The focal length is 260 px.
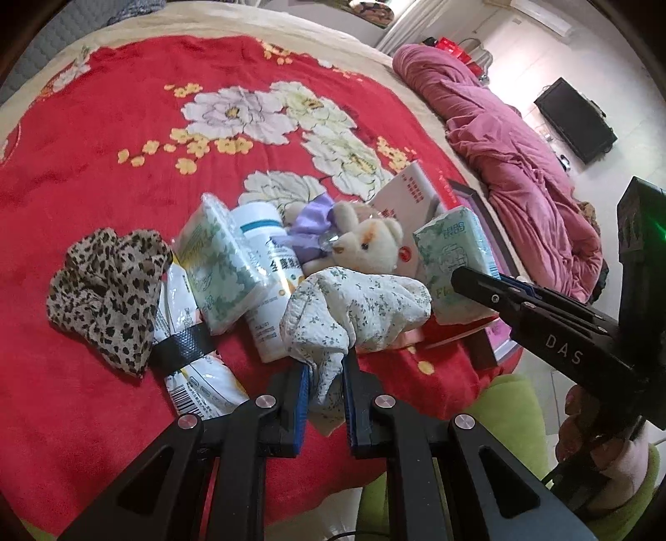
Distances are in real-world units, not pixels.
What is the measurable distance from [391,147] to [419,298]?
39.2cm

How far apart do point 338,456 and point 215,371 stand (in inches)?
4.11

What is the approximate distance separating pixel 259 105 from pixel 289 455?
0.399 m

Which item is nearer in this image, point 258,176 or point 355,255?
point 355,255

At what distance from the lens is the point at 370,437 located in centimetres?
6.5

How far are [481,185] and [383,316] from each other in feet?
2.344

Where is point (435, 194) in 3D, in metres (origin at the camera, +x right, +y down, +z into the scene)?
(0.102, -0.086, 0.221)

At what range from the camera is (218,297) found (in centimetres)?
13.9

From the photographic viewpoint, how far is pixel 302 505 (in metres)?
0.136

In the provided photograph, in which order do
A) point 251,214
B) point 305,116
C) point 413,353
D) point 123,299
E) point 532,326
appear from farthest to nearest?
1. point 305,116
2. point 413,353
3. point 251,214
4. point 123,299
5. point 532,326

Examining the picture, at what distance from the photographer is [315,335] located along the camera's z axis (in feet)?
0.329

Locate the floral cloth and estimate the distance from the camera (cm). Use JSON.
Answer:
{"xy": [354, 308], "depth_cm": 10.7}

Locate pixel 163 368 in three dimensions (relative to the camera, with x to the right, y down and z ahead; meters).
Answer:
(-0.096, 0.048, 0.122)

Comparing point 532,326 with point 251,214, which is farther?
point 251,214

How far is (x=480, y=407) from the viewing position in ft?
0.887

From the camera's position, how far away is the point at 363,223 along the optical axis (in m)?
0.190

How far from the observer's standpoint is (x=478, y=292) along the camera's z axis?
5.58 inches

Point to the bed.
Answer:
[104,146]

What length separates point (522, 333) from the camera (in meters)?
0.093
